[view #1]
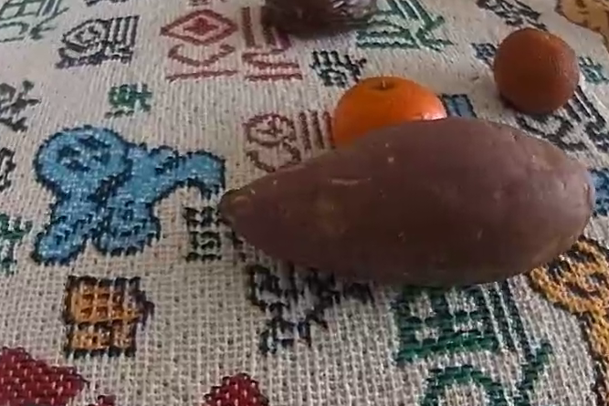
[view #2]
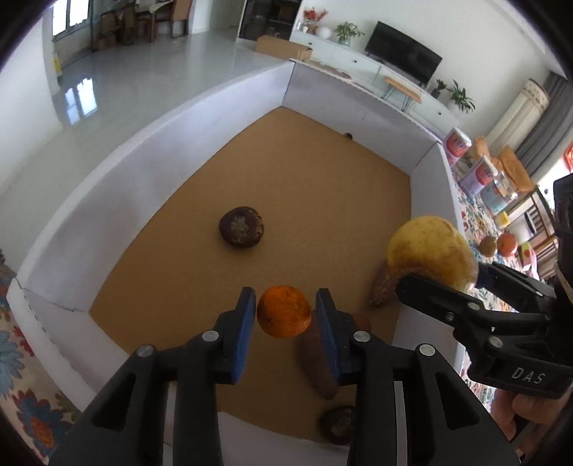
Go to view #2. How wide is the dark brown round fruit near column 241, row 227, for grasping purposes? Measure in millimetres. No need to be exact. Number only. 43
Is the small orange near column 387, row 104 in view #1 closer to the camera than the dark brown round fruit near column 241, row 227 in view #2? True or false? true
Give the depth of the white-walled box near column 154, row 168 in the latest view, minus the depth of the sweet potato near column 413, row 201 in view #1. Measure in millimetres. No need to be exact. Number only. 49
